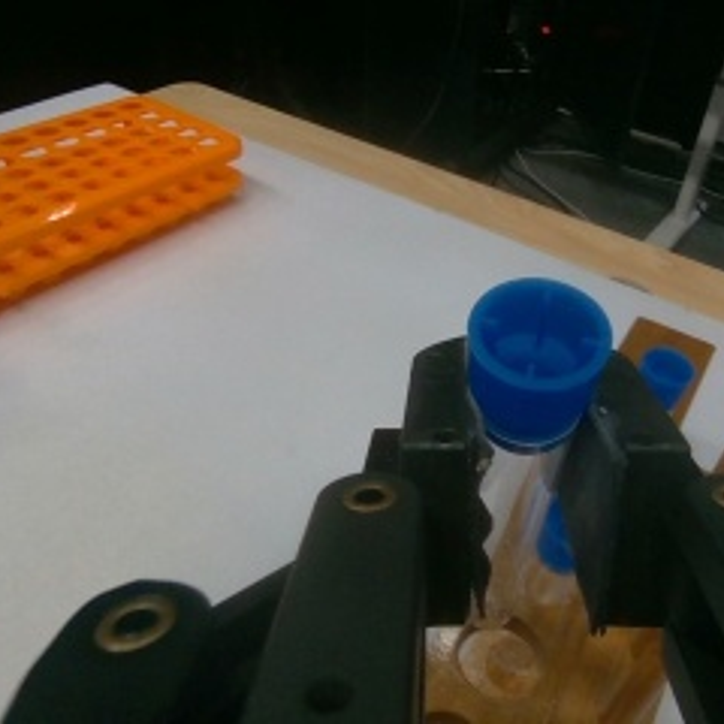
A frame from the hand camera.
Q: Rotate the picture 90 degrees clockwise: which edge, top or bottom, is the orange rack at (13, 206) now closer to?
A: top
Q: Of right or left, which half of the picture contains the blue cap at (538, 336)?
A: right
